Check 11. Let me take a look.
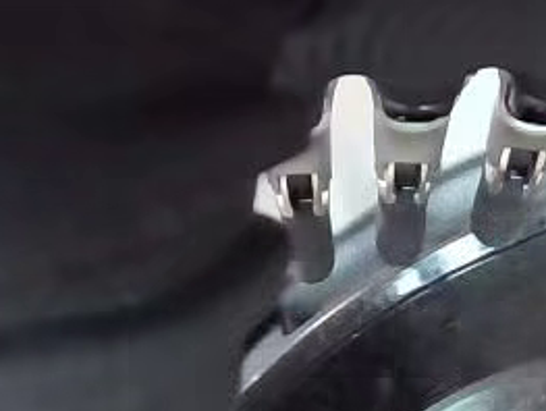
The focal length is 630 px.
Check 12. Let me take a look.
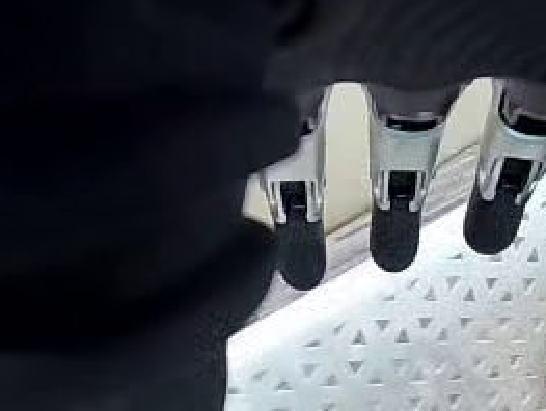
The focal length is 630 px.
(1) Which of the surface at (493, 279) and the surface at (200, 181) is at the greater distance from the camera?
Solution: the surface at (493, 279)
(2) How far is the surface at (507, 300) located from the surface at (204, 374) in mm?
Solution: 157 millimeters
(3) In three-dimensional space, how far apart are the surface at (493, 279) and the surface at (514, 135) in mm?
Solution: 81 millimeters
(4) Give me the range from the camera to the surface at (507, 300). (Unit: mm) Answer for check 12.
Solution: 194 millimeters
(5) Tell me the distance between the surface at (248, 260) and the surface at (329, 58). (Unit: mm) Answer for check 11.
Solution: 24 millimeters
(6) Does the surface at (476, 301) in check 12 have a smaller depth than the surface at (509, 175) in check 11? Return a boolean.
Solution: false
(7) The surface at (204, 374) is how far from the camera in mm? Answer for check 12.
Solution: 60 millimeters
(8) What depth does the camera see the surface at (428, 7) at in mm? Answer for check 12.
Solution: 57 millimeters
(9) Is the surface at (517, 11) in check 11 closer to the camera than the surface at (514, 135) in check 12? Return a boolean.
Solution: true
